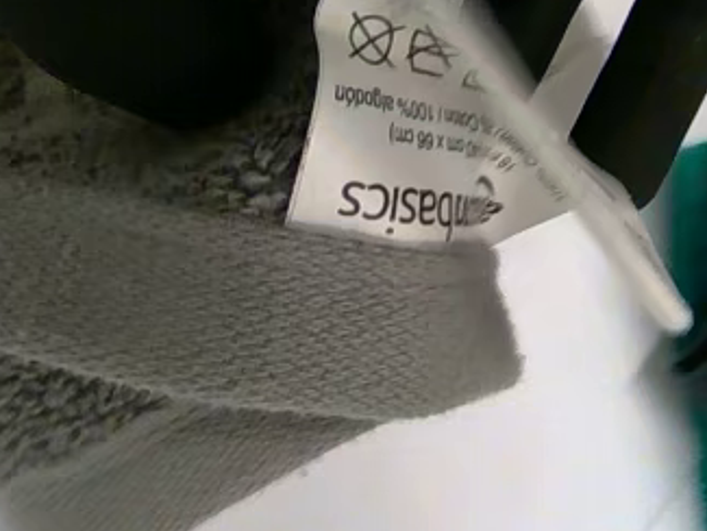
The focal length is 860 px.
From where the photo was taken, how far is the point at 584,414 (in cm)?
24.1

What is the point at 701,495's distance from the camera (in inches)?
10.66

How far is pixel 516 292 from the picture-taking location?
0.755 feet

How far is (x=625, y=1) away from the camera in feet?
0.933

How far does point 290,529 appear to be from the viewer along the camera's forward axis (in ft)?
0.579

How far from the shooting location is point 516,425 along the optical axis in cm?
22.3

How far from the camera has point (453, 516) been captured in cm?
20.5
